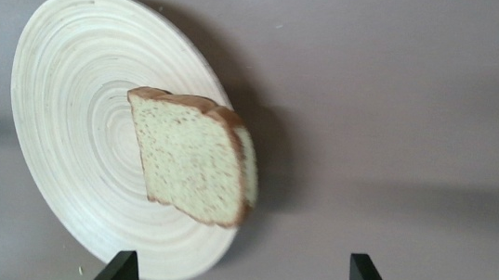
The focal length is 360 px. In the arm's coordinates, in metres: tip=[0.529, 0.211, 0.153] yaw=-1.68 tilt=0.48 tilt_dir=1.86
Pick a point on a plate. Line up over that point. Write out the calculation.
Plate: at (92, 44)
Where the gripper would land: (336, 152)
Offset right in the picture ≈ -0.241 m
Offset up in the picture ≈ 0.085 m
Picture right, in the arm's axes = (cos(yaw), sin(yaw)) = (cos(-1.68), sin(-1.68)) = (-0.109, -0.994)
Picture up, in the arm's axes = (-sin(yaw), cos(yaw)) = (0.994, -0.109)
Move = offset right · picture right + offset up · picture up = -0.241 · (-0.109, -0.994) + 0.085 · (0.994, -0.109) = (0.111, 0.230) m
Goal = tip + move = (0.529, 0.211) + (0.111, 0.230) = (0.640, 0.441) m
Distance to move = √(0.111² + 0.230²) = 0.255 m
Lined up already (within 0.02 m)? 0.255 ≥ 0.02, so no
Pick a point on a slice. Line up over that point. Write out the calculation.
Slice: at (195, 142)
Where the gripper would land: (336, 152)
Offset right in the picture ≈ -0.103 m
Offset up in the picture ≈ 0.012 m
Picture right, in the arm's axes = (cos(yaw), sin(yaw)) = (cos(-1.68), sin(-1.68)) = (-0.109, -0.994)
Picture up, in the arm's axes = (-sin(yaw), cos(yaw)) = (0.994, -0.109)
Move = offset right · picture right + offset up · picture up = -0.103 · (-0.109, -0.994) + 0.012 · (0.994, -0.109) = (0.023, 0.101) m
Goal = tip + move = (0.529, 0.211) + (0.023, 0.101) = (0.552, 0.312) m
Distance to move = √(0.023² + 0.101²) = 0.104 m
Lined up already (within 0.02 m)? 0.104 ≥ 0.02, so no
